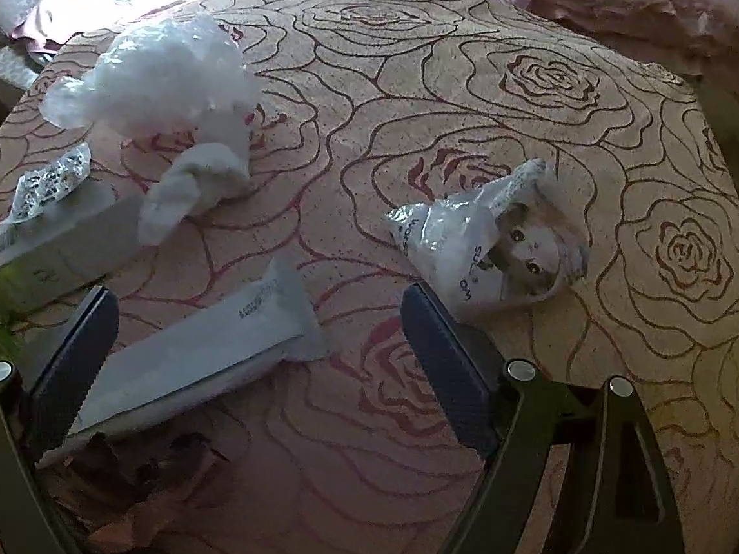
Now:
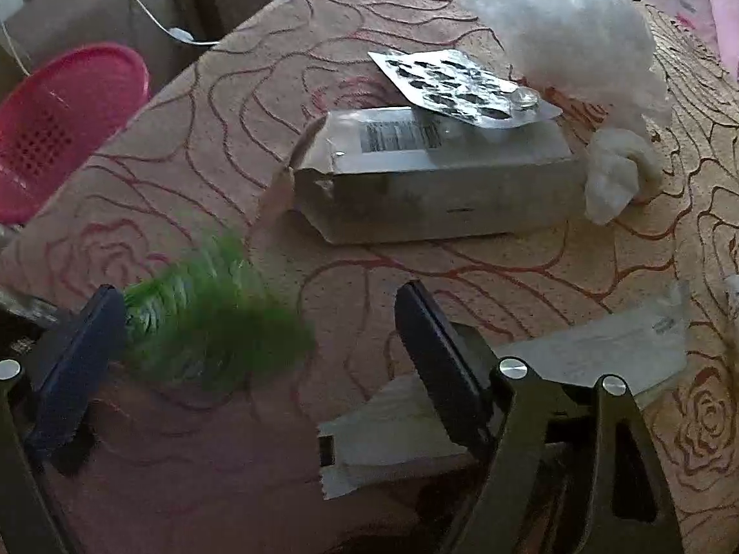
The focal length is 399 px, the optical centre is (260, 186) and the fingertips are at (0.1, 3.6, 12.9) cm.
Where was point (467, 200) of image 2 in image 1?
[47, 269]
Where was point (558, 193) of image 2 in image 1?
[113, 235]
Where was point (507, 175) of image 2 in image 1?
[58, 244]
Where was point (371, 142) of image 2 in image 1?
out of view
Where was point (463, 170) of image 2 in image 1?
[28, 253]
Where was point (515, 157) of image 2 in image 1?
[62, 227]
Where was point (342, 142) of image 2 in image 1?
out of view
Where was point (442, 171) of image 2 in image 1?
[16, 259]
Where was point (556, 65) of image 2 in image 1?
[142, 119]
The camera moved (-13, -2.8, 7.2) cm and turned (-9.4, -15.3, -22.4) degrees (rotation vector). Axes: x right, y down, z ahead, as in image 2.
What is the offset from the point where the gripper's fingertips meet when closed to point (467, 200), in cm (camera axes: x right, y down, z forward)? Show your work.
Match in image 1: (47, 269)
Lens distortion: too large to triangulate
Depth by eye: about 12.7 cm
Right of the camera: about 7.3 cm
Down from the camera: about 0.5 cm
Offset = (right, down, depth) - fingertips = (7.3, 0.5, 12.7) - (0.1, 3.6, 12.9) = (7.2, -3.1, -0.2) cm
Between the fingers? no
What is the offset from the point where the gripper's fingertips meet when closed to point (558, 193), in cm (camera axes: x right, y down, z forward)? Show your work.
Match in image 1: (113, 235)
Lens distortion: too large to triangulate
Depth by eye: about 12.2 cm
Right of the camera: about 11.5 cm
Down from the camera: about 0.3 cm
Offset = (right, down, depth) - fingertips = (11.5, 0.3, 12.2) - (0.1, 3.6, 12.9) = (11.4, -3.3, -0.7) cm
Between the fingers? no
